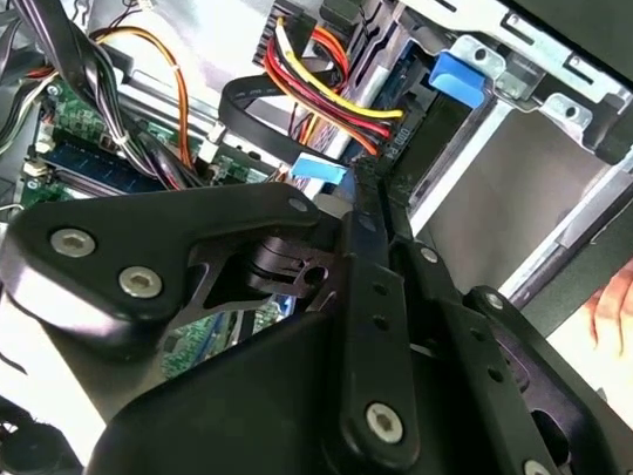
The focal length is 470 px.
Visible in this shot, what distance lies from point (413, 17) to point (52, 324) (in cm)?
13.5

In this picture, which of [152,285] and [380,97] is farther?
[380,97]

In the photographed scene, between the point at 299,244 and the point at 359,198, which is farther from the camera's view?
the point at 359,198

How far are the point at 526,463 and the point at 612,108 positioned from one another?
0.113 metres

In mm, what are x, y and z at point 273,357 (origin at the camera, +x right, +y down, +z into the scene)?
(-7, 19, 75)

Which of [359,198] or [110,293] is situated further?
[359,198]

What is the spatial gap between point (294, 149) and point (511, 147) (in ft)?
0.460

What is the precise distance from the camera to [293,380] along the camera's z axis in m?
0.073

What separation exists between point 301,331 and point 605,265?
4.91 inches

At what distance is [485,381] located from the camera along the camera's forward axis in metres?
0.079

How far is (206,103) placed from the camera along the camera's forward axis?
0.996 ft

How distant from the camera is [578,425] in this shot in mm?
90

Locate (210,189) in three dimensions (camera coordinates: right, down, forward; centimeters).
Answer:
(-2.3, -1.0, 10.1)

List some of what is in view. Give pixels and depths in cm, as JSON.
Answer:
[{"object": "small blue connector", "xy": [319, 168], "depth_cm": 15.2}]

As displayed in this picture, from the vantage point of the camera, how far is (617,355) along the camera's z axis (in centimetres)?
37.1

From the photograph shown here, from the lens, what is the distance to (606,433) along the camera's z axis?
0.085 m

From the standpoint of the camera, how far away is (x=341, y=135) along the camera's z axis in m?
0.159

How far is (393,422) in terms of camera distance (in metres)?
0.064
